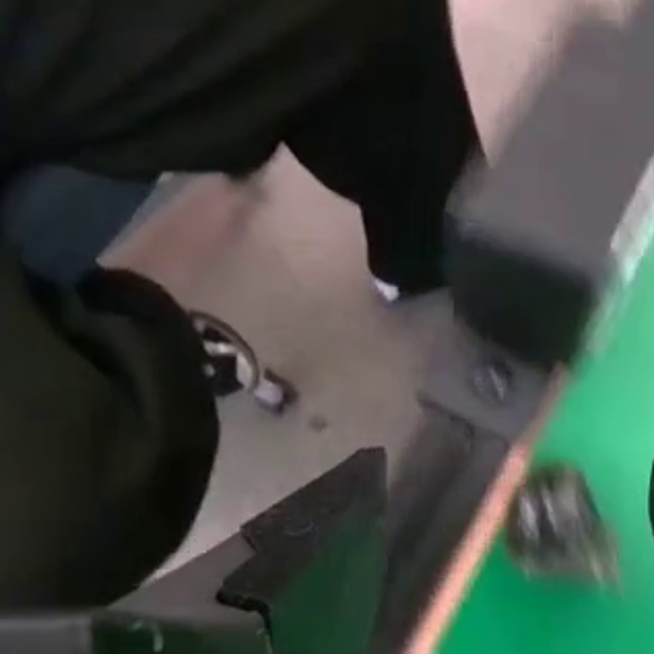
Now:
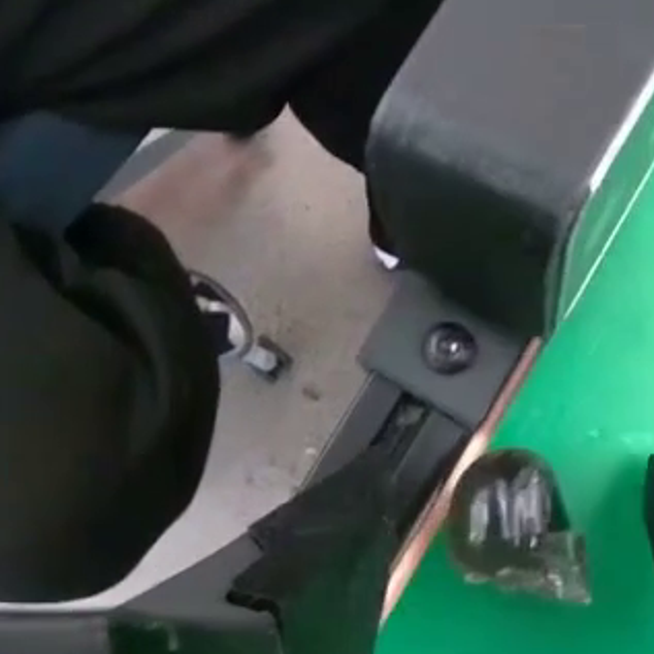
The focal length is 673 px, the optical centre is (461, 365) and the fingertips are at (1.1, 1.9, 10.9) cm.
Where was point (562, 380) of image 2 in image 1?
[587, 402]
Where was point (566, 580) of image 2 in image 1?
[603, 568]
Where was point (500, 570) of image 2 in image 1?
[548, 561]
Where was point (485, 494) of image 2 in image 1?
[533, 500]
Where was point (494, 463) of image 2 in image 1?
[537, 474]
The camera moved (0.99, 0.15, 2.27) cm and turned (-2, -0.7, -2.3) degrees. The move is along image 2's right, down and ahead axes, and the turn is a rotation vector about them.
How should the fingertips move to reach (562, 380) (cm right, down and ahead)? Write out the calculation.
In image 1: (587, 402)
Lens distortion: small
Without the rotation = (587, 402) rotated by (2, 0.7, 2.3) degrees = (594, 384)
Shift in x = 594 - 562 = 32 px
Pixels from centre = 594 - 461 = 133 px
Depth = (focal length * move right - pixels from centre * move ahead) / shift = (673 * 0.99 - 133 * 2.27) / 32 = (666.27 - 301.91) / 32 = 364.36 / 32 = 11.4 cm
Right of the camera = (x - centre x) * depth / focal length = (562 - 461) * 11.4 / 673 = 1.7 cm
Down from the camera = (y - centre y) * depth / focal length = (380 - 365) * 11.4 / 673 = 0.3 cm
Offset = (right, down, depth) - fingertips = (1.7, 0.3, 11.4) - (1.1, 1.9, 10.9) = (0.6, -1.6, 0.5) cm
Between the fingers? maybe
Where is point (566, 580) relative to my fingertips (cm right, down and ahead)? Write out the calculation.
In image 1: (603, 568)
Lens distortion: small
Without the rotation = (603, 568) rotated by (2, 0.7, 2.3) degrees = (602, 549)
Shift in x = 602 - 566 = 36 px
Pixels from centre = 602 - 461 = 141 px
Depth = (focal length * move right - pixels from centre * move ahead) / shift = (673 * 0.99 - 141 * 2.27) / 36 = (666.27 - 320.07) / 36 = 346.2 / 36 = 9.6 cm
Right of the camera = (x - centre x) * depth / focal length = (566 - 461) * 9.6 / 673 = 1.5 cm
Down from the camera = (y - centre y) * depth / focal length = (580 - 365) * 9.6 / 673 = 3.1 cm
Offset = (right, down, depth) - fingertips = (1.5, 3.1, 9.6) - (1.1, 1.9, 10.9) = (0.4, 1.2, -1.3) cm
Between the fingers? yes
